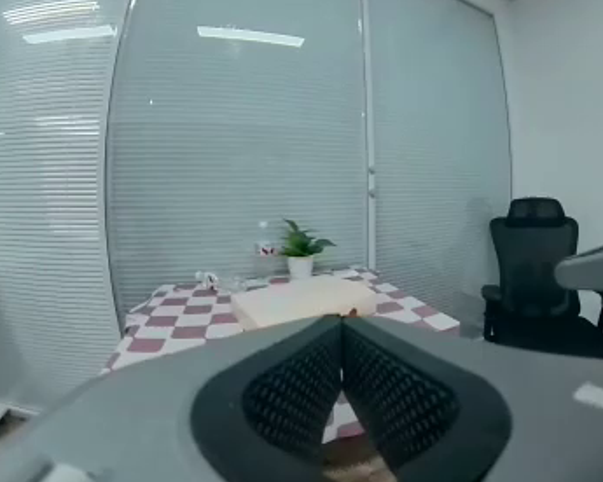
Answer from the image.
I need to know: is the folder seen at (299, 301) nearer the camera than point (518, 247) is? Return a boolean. true
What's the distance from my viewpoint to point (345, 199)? 44.5 inches
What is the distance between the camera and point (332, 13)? 37.2 inches
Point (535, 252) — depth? 43.6 inches
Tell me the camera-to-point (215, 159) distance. 38.8 inches
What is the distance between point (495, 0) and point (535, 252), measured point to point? 73.1 inches
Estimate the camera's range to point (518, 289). 45.0 inches
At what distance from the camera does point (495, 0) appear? 43.5 inches
